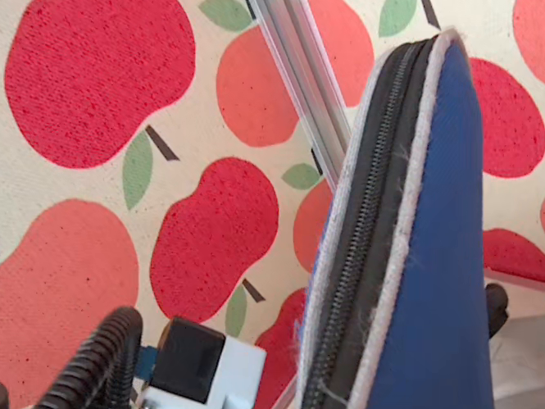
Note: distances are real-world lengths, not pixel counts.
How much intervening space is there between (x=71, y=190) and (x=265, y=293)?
26.9 cm

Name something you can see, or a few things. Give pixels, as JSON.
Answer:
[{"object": "blue paddle case", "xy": [416, 370]}]

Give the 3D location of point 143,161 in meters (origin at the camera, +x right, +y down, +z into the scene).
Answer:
(-0.121, -0.035, 0.537)

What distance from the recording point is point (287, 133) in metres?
0.667

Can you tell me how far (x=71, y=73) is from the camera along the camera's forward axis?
18.98 inches

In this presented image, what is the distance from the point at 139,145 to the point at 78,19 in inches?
4.37

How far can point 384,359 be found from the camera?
0.106 meters

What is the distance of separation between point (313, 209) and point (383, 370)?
24.10 inches

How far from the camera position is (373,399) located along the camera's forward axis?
0.102 metres

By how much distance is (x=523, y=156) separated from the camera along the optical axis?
1.818ft

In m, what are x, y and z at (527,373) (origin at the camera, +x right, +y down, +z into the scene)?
(0.153, 0.094, 0.313)

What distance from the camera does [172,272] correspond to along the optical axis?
57.4cm

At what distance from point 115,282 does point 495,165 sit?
40.6cm

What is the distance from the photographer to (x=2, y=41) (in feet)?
1.459

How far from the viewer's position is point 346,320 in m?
0.108
